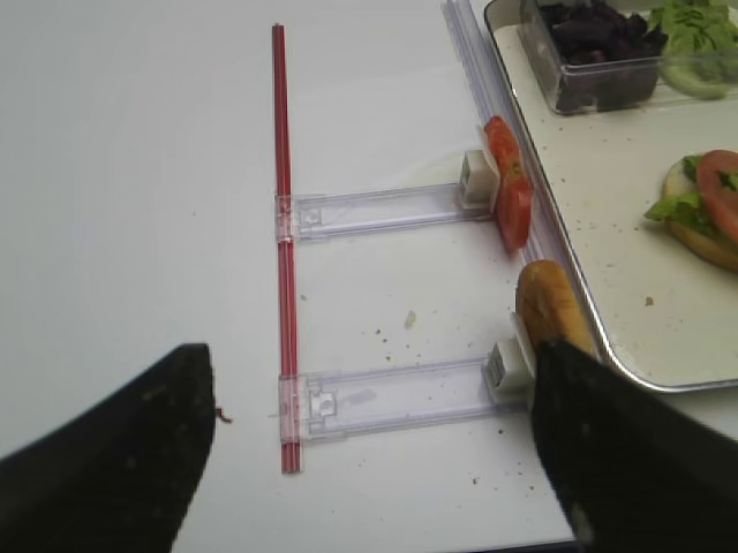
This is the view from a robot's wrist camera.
Query: If the hand keeps moving straight where it points, how far until the fingertips are level with the tomato slice at (718,164), in cm? Answer in a sentence.
Result: The axial distance from the jaws to the tomato slice at (718,164) is 26.8 cm.
Query: How far must I translate sideways so my jaws align with the tomato slice at (718,164), in cm? Answer in a sentence.
Result: The lateral shift required before the jaws line up with the tomato slice at (718,164) is 23.3 cm right.
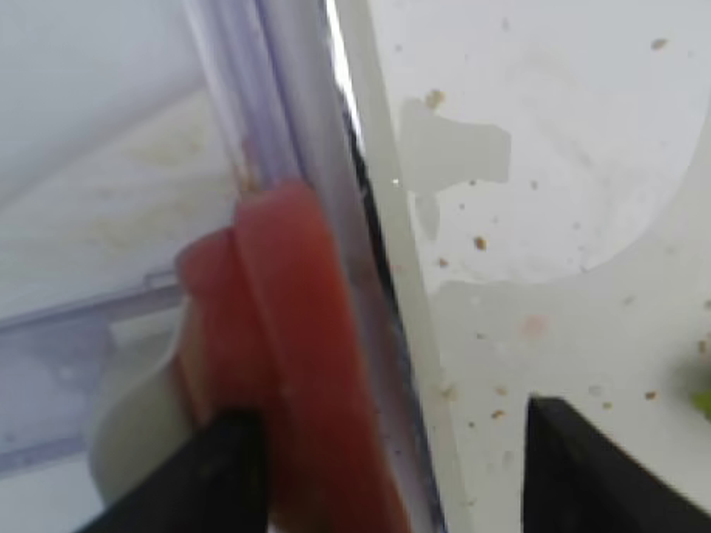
Query: How far must I translate sideways so my jaws align with the tomato slice at (271,344), in cm? Answer in a sentence.
Result: The lateral shift required before the jaws line up with the tomato slice at (271,344) is 1.8 cm left.
